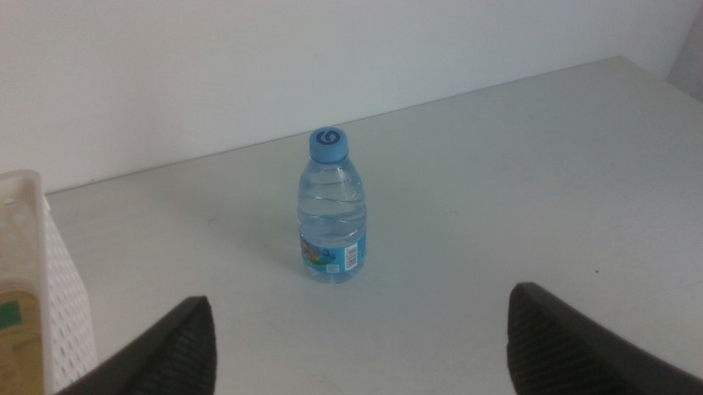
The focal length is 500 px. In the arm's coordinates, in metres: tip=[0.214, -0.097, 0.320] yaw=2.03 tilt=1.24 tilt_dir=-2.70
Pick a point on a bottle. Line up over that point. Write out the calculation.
Bottle: at (331, 192)
Spot straight below the gripper: below the picture
Gap right in the picture ~ -0.018 m
Gap up in the picture ~ 0.253 m
Picture right, in the arm's axes = (cos(yaw), sin(yaw)) = (cos(2.03), sin(2.03)) = (-0.443, 0.896)
Picture up, in the arm's axes = (-sin(yaw), cos(yaw)) = (-0.896, -0.443)
Move = gap right * picture right + gap up * picture up = -0.018 * (-0.443, 0.896) + 0.253 * (-0.896, -0.443) = (-0.219, -0.128) m
New position = tip + move = (0.214, -0.097) + (-0.219, -0.128) = (-0.005, -0.225) m
Distance to move = sqrt((-0.219)**2 + (-0.128)**2) = 0.254 m
Lined up already (within 0.02 m)? 0.254 >= 0.02, so no
